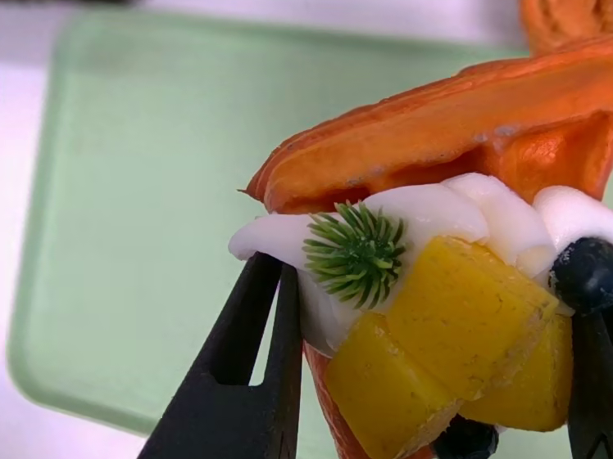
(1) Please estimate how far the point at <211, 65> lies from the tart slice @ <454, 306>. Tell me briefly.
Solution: approx 30 centimeters
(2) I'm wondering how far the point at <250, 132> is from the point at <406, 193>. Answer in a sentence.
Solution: That's roughly 25 centimeters.
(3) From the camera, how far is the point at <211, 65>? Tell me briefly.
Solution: Estimated at 36 centimeters.
